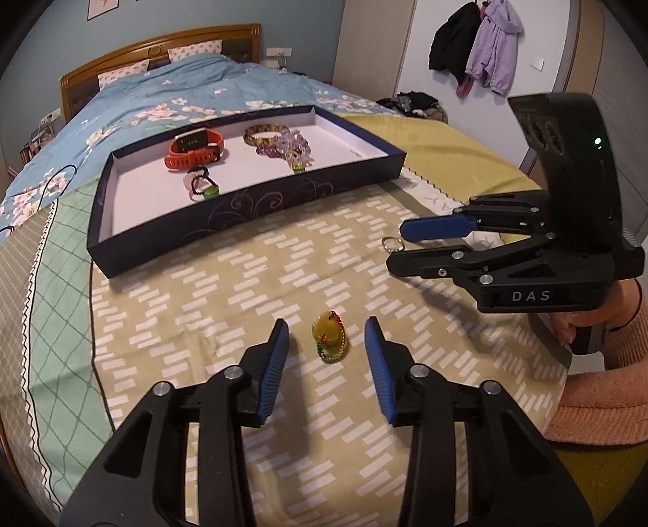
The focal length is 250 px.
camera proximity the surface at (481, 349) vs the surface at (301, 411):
the surface at (301, 411)
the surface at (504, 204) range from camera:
6.1 inches
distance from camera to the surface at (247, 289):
5.7 inches
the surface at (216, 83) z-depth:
37.8 inches
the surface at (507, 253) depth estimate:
4.2 inches
